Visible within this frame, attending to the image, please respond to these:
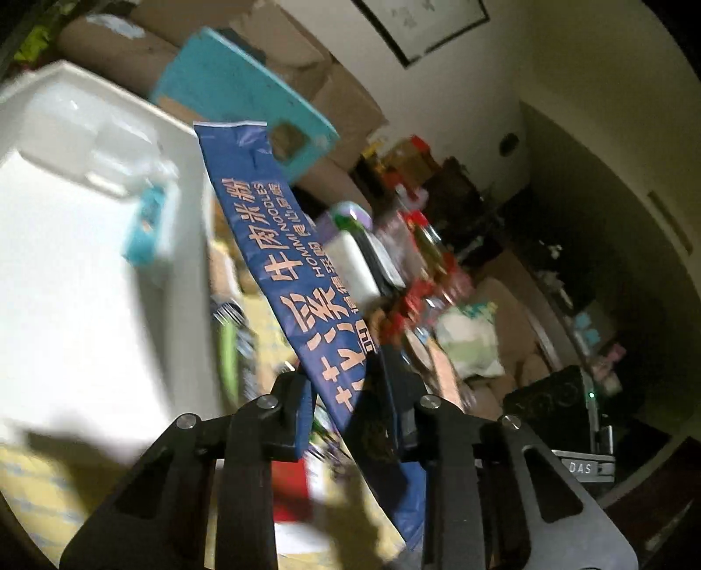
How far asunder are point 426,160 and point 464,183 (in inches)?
19.78

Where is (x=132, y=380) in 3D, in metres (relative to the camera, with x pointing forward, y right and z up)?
(0.174, -0.195, -0.088)

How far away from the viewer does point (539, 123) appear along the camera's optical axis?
6.587ft

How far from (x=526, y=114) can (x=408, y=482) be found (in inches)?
134.04

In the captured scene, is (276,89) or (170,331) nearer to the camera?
(170,331)

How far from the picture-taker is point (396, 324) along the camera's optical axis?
535 millimetres

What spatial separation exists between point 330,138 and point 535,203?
4.043 metres

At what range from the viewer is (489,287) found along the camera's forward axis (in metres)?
1.641

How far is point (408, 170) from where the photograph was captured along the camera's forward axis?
213.6cm

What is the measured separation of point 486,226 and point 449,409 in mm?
3426

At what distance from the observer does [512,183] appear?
3130mm

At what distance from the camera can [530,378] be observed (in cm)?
131.5

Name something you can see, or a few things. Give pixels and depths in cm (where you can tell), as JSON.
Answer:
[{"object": "small teal pack", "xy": [146, 224], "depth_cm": 25.0}, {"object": "clear plastic container", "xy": [87, 145]}, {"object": "white storage bin", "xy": [65, 246]}, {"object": "long blue noodle packet", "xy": [280, 246], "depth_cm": 13.3}]

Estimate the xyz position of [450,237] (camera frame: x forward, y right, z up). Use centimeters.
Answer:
(291.3, 116.5, 51.9)

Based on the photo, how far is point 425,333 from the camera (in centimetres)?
58.0

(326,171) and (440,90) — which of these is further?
(440,90)

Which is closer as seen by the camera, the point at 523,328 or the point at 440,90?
the point at 523,328

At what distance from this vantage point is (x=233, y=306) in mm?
318
